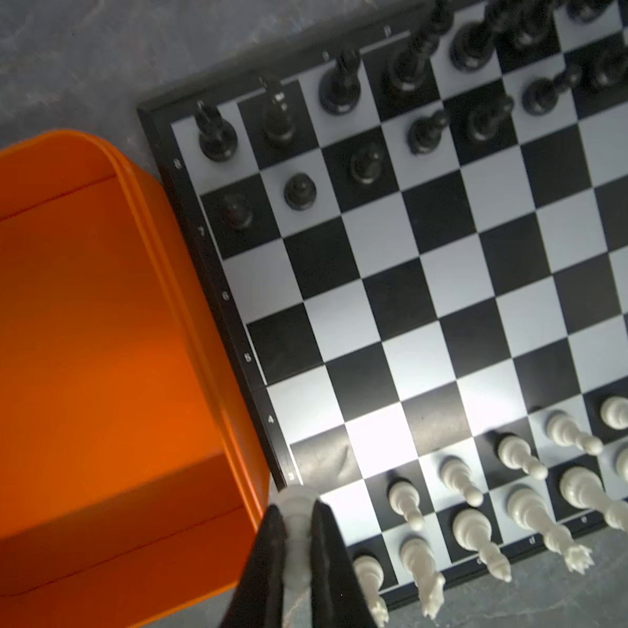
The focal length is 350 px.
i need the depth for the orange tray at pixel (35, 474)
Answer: The depth is 19.5 cm.
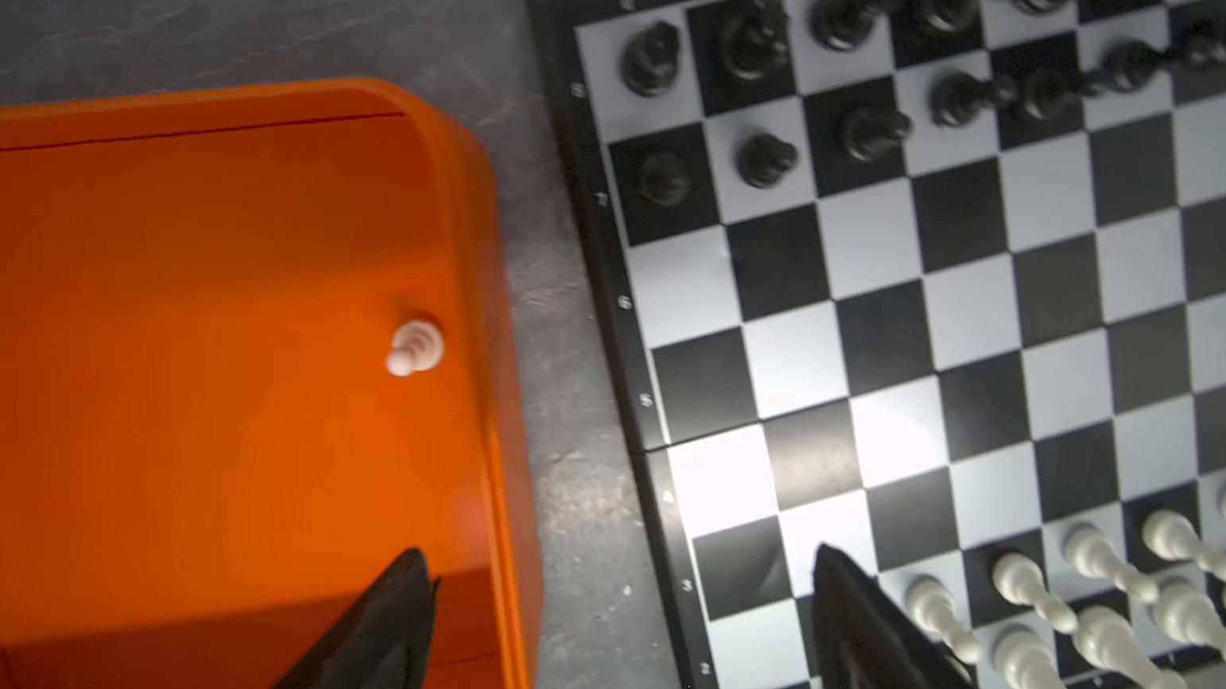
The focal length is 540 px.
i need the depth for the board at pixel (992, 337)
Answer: The depth is 18.3 cm.
